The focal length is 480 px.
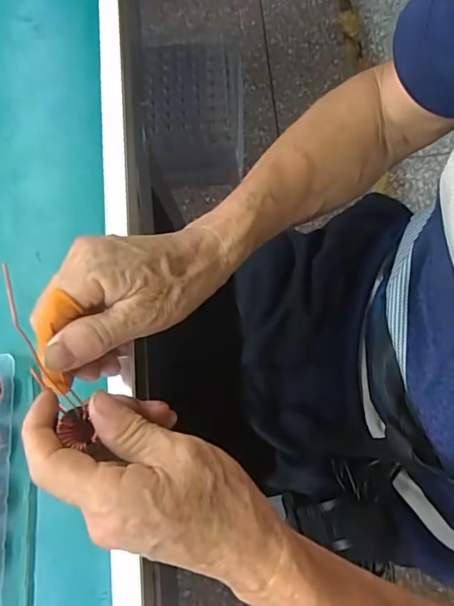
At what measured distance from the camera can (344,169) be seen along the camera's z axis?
37.0 cm

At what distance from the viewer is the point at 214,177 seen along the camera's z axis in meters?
1.140

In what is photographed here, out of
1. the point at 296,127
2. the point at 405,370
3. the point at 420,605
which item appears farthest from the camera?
the point at 296,127

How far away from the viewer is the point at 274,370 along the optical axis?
0.433 m

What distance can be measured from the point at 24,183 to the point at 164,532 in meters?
0.294

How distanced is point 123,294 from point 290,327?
195 millimetres

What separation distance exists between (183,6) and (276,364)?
1.268 meters

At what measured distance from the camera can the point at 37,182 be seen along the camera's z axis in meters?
0.386

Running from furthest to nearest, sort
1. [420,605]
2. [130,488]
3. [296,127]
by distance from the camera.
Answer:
[296,127], [420,605], [130,488]

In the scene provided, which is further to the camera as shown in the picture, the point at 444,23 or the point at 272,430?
the point at 272,430

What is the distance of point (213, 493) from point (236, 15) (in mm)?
1425

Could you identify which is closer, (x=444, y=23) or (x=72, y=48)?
(x=444, y=23)

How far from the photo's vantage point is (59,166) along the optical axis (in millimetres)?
388

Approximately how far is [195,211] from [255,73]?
418 millimetres

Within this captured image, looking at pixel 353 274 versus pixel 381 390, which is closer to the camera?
pixel 381 390

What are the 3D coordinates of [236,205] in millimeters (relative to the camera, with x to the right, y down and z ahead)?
(6, -65, 322)

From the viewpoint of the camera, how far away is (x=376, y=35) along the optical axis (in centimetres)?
124.8

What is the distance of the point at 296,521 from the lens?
39.1cm

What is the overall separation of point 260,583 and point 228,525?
0.035 m

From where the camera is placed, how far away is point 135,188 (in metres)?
0.394

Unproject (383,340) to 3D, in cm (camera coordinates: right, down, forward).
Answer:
(11.6, 2.8, 36.0)

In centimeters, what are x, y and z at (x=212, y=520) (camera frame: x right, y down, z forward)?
(-0.7, 10.0, 22.4)

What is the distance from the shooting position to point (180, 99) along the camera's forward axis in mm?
1073
